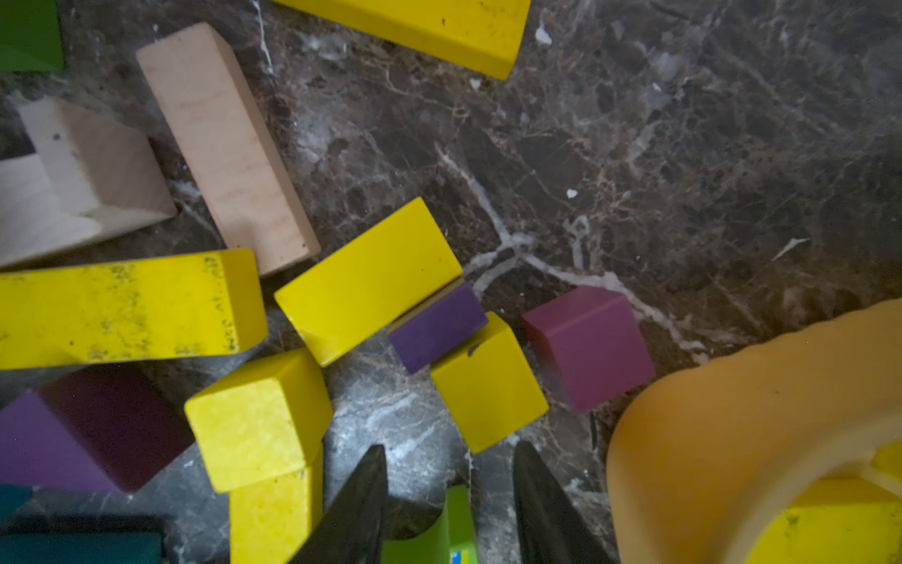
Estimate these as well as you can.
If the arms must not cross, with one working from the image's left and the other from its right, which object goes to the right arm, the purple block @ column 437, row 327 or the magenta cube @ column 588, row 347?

the magenta cube

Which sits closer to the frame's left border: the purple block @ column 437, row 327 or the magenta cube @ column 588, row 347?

the purple block

